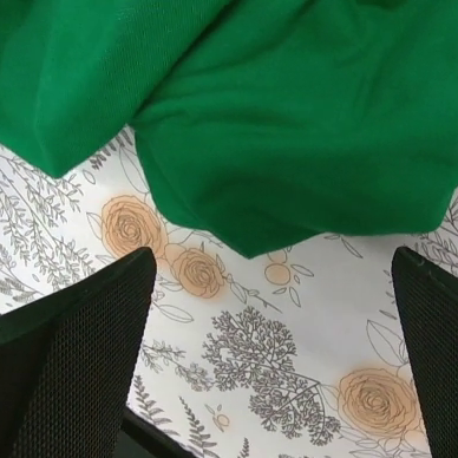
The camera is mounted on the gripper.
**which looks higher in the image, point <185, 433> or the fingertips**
The fingertips are higher in the image.

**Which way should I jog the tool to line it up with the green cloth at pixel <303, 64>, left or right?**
Right, that's it.

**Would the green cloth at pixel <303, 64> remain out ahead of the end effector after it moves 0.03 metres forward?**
yes

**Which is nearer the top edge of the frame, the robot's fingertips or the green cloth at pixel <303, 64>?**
The green cloth at pixel <303, 64> is nearer the top of the frame than the robot's fingertips.

